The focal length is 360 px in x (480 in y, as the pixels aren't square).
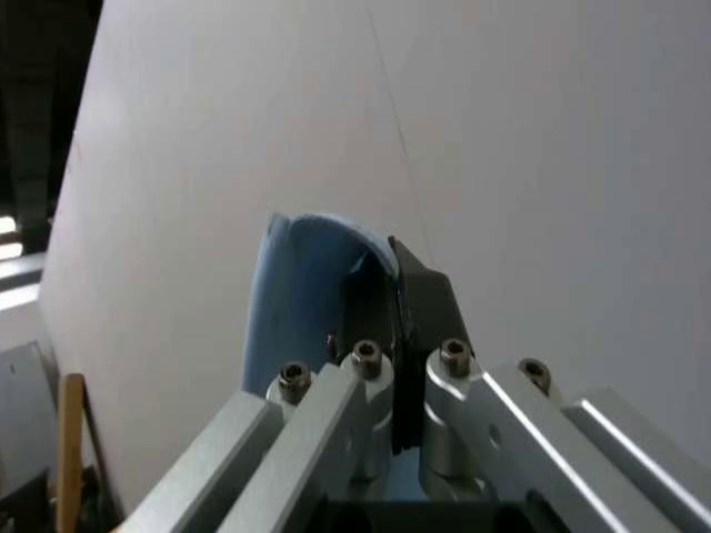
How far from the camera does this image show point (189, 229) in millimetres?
1186

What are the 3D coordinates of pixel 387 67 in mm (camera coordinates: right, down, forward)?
(59, -252, 598)

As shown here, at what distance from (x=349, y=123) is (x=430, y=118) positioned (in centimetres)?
16.9

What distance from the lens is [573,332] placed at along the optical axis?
47.2 centimetres

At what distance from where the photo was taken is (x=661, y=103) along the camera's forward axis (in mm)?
379

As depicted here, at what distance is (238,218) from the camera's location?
977 mm

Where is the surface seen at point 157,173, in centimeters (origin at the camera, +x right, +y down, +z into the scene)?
(-70.0, -25.7, 128.6)

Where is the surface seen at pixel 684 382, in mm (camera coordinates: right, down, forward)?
(375, 96, 401)

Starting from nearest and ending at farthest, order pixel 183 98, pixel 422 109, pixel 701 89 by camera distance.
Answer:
pixel 701 89, pixel 422 109, pixel 183 98

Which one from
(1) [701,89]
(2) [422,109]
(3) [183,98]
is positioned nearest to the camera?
(1) [701,89]

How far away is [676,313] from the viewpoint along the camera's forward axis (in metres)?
0.397

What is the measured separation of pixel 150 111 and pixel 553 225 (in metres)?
1.291

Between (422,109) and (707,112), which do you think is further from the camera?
(422,109)

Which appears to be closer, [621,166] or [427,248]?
[621,166]

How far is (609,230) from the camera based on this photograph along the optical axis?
0.428 meters

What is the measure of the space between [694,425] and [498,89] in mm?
377

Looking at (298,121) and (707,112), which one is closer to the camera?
(707,112)

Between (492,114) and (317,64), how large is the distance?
0.360m

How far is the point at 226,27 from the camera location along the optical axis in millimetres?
878

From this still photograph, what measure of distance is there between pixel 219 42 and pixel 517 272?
0.819 m

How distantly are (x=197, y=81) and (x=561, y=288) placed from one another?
980mm

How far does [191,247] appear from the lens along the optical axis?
119.6cm

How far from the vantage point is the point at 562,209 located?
0.458 metres
